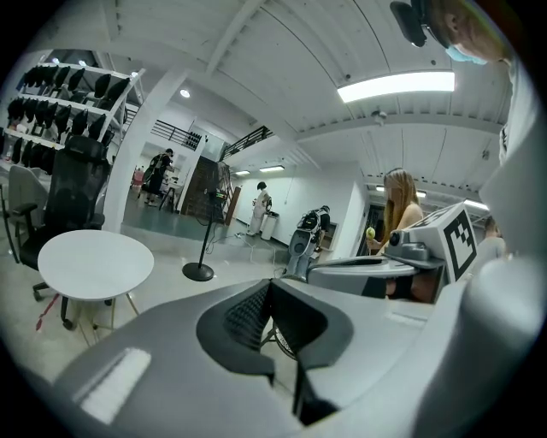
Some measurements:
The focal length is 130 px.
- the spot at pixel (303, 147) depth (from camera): 269.9 cm.
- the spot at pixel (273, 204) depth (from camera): 444.7 cm.
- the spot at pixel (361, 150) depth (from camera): 219.6 cm.
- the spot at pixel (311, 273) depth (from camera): 12.8 cm.
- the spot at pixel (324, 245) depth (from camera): 273.3 cm.
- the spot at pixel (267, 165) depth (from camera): 474.6 cm.
